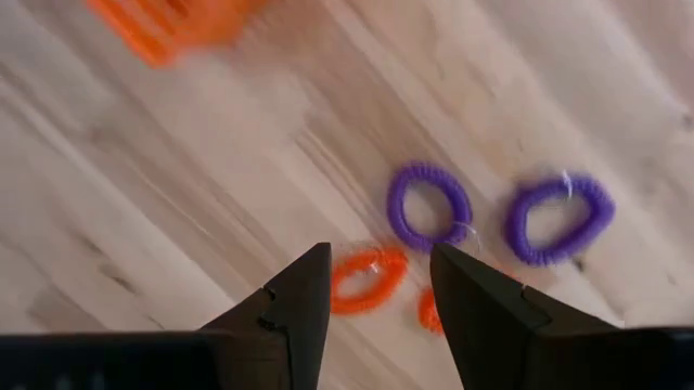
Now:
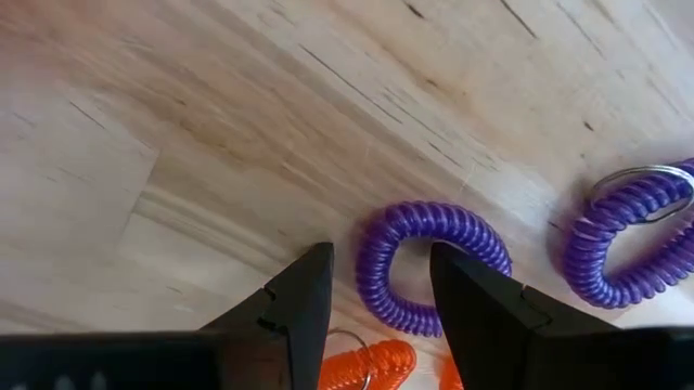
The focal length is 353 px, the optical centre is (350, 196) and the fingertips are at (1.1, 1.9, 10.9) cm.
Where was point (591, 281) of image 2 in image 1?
[520, 243]
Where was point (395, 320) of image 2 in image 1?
[405, 237]
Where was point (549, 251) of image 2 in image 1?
[497, 220]
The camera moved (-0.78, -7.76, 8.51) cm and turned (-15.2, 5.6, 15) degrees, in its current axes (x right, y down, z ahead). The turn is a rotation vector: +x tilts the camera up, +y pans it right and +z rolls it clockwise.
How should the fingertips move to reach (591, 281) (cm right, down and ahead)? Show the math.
Same point in image 1: (520, 243)
Lens distortion: small
Without the rotation = (520, 243) rotated by (15.2, -5.6, -15) degrees = (476, 110)
Shift in y = 110 − 281 = -171 px
Pixels from centre = 110 − 196 = -86 px
Depth = (focal length × move down − pixels from centre × move ahead) / shift = (353 × (-7.76) − (-86) × 8.51) / (-171) = (-2739.28 − (-731.86)) / (-171) = -2007.42 / (-171) = 11.7 cm
Right of the camera = (x − centre x) × depth / focal length = (591 − 350) × 11.7 / 353 = 8.0 cm
Down from the camera = (y − centre y) × depth / focal length = (281 − 196) × 11.7 / 353 = 2.8 cm
From the fingertips = (right, down, depth) − fingertips = (8.0, 2.8, 11.7) − (1.1, 1.9, 10.9) = (6.9, 0.9, 0.8) cm
Between the fingers? no
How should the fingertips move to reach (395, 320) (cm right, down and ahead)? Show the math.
Same point in image 1: (405, 237)
Lens distortion: small
Without the rotation = (405, 237) rotated by (15.2, -5.6, -15) degrees = (367, 133)
Shift in y = 133 − 320 = -187 px
Pixels from centre = 133 − 196 = -63 px
Depth = (focal length × move down − pixels from centre × move ahead) / shift = (353 × (-7.76) − (-63) × 8.51) / (-187) = (-2739.28 − (-536.13)) / (-187) = -2203.15 / (-187) = 11.8 cm
Right of the camera = (x − centre x) × depth / focal length = (395 − 350) × 11.8 / 353 = 1.5 cm
Down from the camera = (y − centre y) × depth / focal length = (320 − 196) × 11.8 / 353 = 4.1 cm
From the fingertips = (right, down, depth) − fingertips = (1.5, 4.1, 11.8) − (1.1, 1.9, 10.9) = (0.4, 2.2, 0.9) cm
Between the fingers? no
